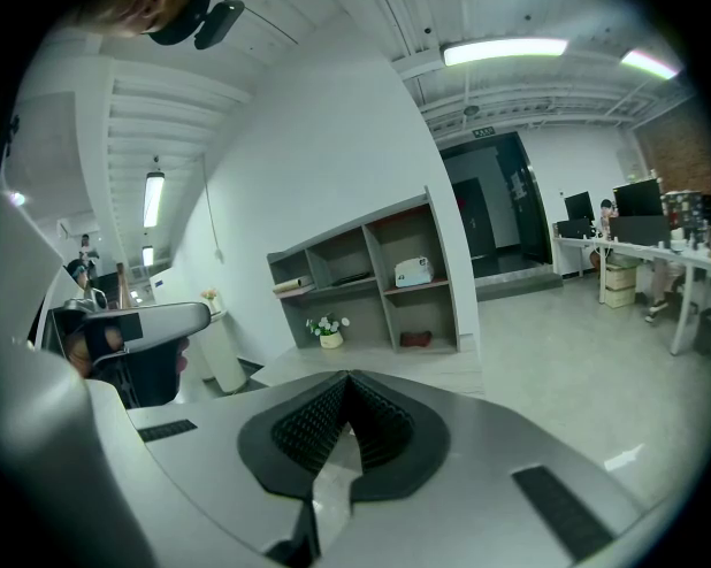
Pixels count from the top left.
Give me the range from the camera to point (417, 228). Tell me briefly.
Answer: In this image, the depth of point (417, 228) is roughly 63.6 cm.
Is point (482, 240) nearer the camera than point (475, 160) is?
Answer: Nope
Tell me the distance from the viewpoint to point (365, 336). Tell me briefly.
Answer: In this image, the depth of point (365, 336) is roughly 87.7 cm.
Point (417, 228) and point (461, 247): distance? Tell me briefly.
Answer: A string stretched from point (417, 228) to point (461, 247) would measure 18.5 cm.
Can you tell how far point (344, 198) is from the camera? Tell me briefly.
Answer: From where the picture was taken, point (344, 198) is about 73.7 cm away.
